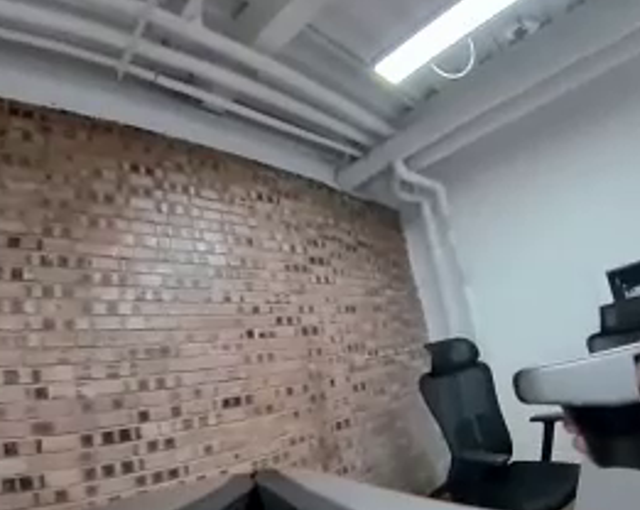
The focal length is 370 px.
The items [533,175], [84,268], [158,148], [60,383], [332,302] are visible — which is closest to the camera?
[60,383]

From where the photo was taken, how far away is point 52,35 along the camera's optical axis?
1.18m

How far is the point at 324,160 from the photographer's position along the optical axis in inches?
101.01

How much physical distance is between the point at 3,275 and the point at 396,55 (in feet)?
5.80

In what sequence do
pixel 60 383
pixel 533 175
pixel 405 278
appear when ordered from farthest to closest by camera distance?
pixel 405 278 → pixel 533 175 → pixel 60 383

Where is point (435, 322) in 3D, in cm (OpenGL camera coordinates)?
(90.5, -51.2, -287.1)

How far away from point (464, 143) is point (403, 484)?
2.17 m

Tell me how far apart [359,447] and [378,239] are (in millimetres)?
1474

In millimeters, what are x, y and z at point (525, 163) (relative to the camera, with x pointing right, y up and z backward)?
(1428, 639, -2474)

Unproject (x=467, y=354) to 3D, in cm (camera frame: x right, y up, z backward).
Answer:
(76.5, -49.4, -185.2)

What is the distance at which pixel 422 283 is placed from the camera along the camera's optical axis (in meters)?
2.97

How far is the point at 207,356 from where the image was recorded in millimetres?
1438

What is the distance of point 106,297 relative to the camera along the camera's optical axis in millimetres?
1201

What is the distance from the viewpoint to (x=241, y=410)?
1466mm

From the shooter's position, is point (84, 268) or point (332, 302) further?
point (332, 302)

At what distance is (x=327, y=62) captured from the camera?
2.18m

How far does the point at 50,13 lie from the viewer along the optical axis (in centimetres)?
99.9

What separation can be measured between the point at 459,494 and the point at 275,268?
1400 mm

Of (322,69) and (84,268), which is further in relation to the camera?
(322,69)

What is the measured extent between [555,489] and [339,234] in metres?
1.79

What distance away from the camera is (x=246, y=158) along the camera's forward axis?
79.59 inches

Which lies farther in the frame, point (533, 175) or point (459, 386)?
point (533, 175)

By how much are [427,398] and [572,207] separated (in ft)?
5.26
